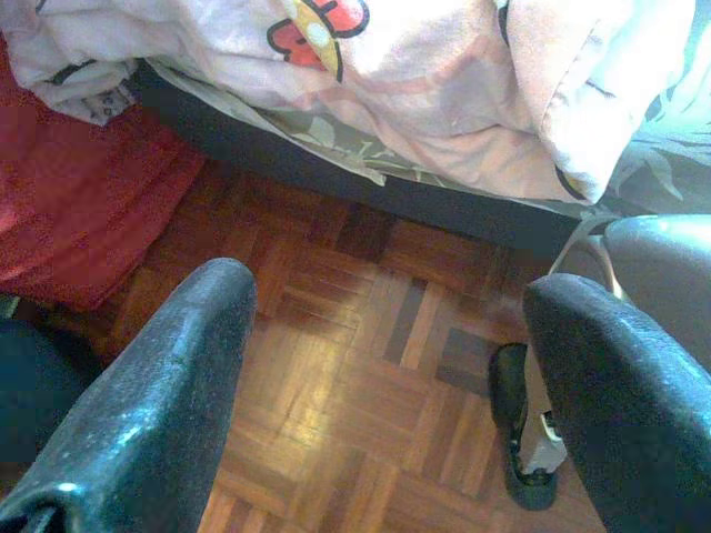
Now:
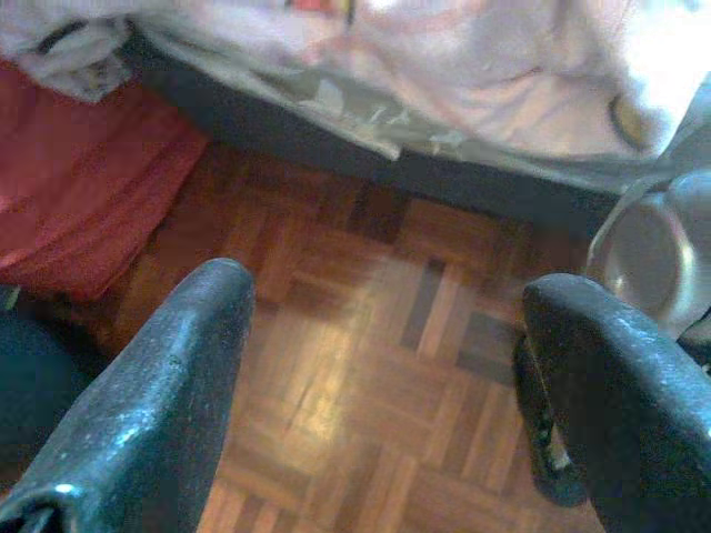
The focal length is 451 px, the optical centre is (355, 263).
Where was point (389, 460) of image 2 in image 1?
[371, 466]
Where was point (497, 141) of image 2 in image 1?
[465, 183]
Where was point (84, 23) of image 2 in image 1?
[97, 60]
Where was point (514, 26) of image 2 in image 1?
[476, 94]
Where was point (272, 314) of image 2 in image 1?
[264, 327]
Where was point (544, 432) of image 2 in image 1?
[515, 441]
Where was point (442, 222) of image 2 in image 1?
[425, 243]
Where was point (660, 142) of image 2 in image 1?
[593, 195]
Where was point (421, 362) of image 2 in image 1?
[403, 374]
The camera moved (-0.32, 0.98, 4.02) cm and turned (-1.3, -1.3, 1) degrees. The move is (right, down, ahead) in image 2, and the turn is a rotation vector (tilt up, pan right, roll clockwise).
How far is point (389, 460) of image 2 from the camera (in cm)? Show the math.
Same point in image 1: (371, 466)
Lens distortion: small
Corrected for the turn = (371, 466) rotated by (1.3, 1.3, -1) degrees = (384, 454)
Parallax in y = 454 - 460 = -6 px, too small to triangulate
Depth ~ 57.8 cm
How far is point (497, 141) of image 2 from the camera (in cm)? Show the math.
Same point in image 1: (465, 183)
Lens distortion: small
Corrected for the turn = (465, 183) rotated by (1.3, 1.3, -1) degrees = (475, 170)
Parallax in y = 170 - 141 = 29 px
Pixels from centre = 170 - 263 = -93 px
Depth = (focal length * move down - pixels from centre * move ahead) / parallax = (451 * 0.98 - (-93) * 4.02) / 29 = (441.98 - (-373.86)) / 29 = 815.84 / 29 = 28.1 cm
